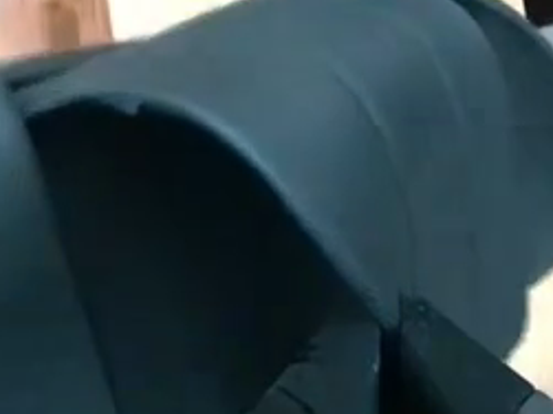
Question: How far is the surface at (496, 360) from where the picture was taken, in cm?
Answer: 8.0 cm

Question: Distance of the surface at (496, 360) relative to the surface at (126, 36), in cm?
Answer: 23.8 cm

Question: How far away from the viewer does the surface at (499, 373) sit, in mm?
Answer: 77 mm

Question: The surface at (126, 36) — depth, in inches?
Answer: 11.3 in

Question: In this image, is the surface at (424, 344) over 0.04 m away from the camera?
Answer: Yes

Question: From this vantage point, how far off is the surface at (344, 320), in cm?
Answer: 9.5 cm

